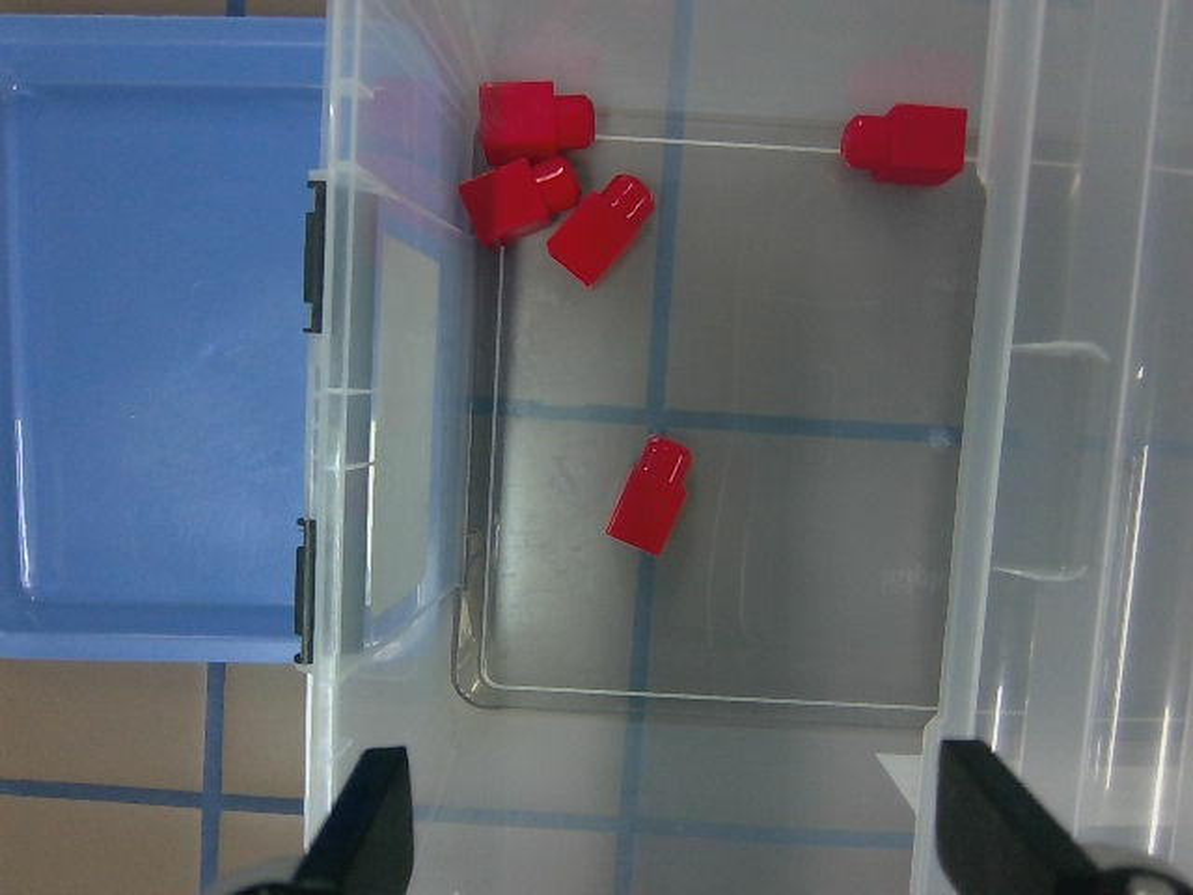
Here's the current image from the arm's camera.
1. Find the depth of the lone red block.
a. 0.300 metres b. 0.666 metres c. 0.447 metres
c
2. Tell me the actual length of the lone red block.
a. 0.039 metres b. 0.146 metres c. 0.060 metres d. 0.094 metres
c
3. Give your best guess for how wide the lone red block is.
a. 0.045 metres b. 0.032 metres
b
